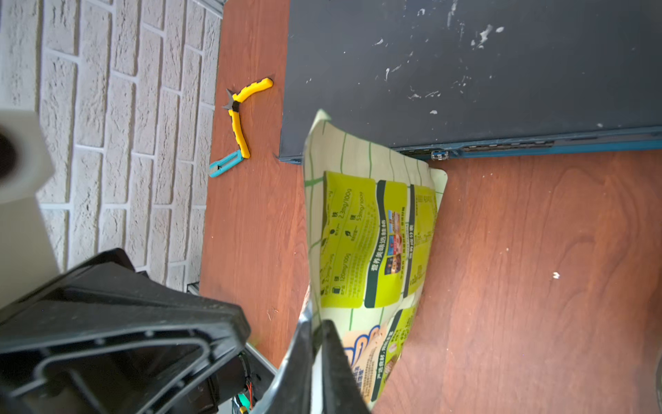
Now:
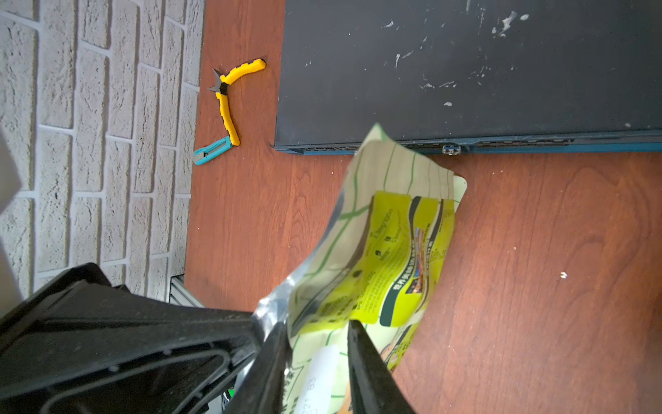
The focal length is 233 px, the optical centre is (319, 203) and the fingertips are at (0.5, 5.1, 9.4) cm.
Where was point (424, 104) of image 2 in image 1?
[411, 113]
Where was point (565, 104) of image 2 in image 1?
[541, 108]
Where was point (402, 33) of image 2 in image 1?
[391, 49]
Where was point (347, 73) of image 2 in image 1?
[343, 87]
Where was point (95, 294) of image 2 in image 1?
[111, 271]
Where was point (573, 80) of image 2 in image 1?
[548, 85]
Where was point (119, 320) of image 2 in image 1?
[119, 296]
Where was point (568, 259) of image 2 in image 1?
[559, 259]
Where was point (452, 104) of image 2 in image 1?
[437, 112]
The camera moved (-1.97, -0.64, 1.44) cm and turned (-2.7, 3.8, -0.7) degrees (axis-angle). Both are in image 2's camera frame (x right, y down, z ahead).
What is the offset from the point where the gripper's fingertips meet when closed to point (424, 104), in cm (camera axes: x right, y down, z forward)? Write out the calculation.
Match in image 1: (411, 113)
Lens distortion: small
Without the rotation = (411, 113) rotated by (2.7, -3.8, 0.7) degrees = (396, 104)
Parallax in x = 396 - 424 = -28 px
Pixels from centre = 396 - 319 = 77 px
Depth = (focal length * move right - pixels from centre * move ahead) / parallax = (233 * (-1.97) - 77 * 1.44) / (-28) = (-459.01 - 110.88) / (-28) = -569.89 / (-28) = 20.4 cm
Right of the camera ~ 9.2 cm
Down from the camera ~ -8.1 cm
Offset = (right, down, depth) - fingertips = (9.2, -8.1, 20.4) - (0.5, 5.1, 9.4) = (8.7, -13.2, 11.0) cm
Would the fingertips close on that exact spot? no
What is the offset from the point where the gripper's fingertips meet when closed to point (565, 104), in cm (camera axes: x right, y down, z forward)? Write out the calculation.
Match in image 1: (541, 108)
Lens distortion: small
Without the rotation = (541, 108) rotated by (2.7, -3.8, 0.7) degrees = (518, 103)
Parallax in x = 518 - 565 = -47 px
Pixels from centre = 518 - 319 = 199 px
Depth = (focal length * move right - pixels from centre * move ahead) / parallax = (233 * (-1.97) - 199 * 1.44) / (-47) = (-459.01 - 286.56) / (-47) = -745.57 / (-47) = 15.9 cm
Right of the camera ~ 16.9 cm
Down from the camera ~ -6.3 cm
Offset = (right, down, depth) - fingertips = (16.9, -6.3, 15.9) - (0.5, 5.1, 9.4) = (16.4, -11.4, 6.5) cm
Would the fingertips close on that exact spot? no
